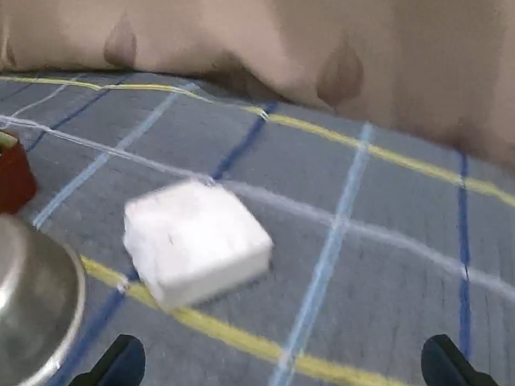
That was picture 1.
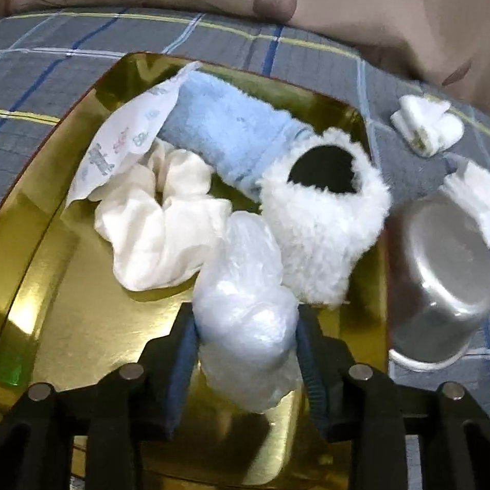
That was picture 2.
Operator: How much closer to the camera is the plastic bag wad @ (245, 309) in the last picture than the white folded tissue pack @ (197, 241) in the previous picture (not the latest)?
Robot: 7.3 cm.
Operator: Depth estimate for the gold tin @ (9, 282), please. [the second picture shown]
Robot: 12.5 cm.
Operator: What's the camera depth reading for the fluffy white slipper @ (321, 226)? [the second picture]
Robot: 13.7 cm.
